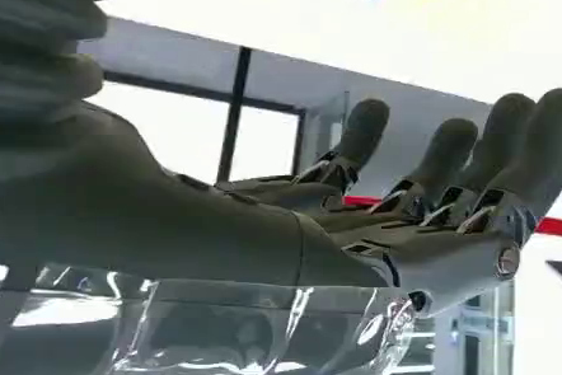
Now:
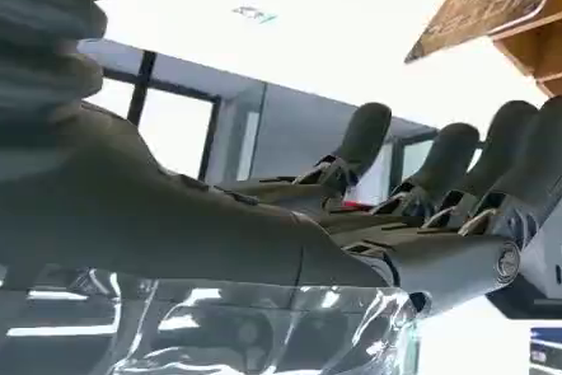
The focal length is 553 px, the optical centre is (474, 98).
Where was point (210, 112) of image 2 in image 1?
[296, 126]
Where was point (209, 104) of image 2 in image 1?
[295, 118]
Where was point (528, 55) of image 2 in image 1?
out of view
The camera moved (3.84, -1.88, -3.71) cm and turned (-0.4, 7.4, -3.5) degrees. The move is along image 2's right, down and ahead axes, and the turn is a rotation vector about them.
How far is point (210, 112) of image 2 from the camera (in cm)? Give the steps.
Match in image 1: (296, 126)
Lens distortion: small
With the camera's turn undone = (296, 126) rotated by (0.4, -7.4, 3.5) degrees = (212, 110)
Parallax in x = 212 − 210 = 2 px, too small to triangulate
Depth ≈ 326.7 cm
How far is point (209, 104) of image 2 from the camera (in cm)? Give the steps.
Match in image 1: (295, 118)
Lens distortion: small
With the camera's turn undone = (295, 118) rotated by (0.4, -7.4, 3.5) degrees = (211, 101)
Parallax in y = 101 − 104 = -3 px, too small to triangulate
Depth ≈ 327.9 cm
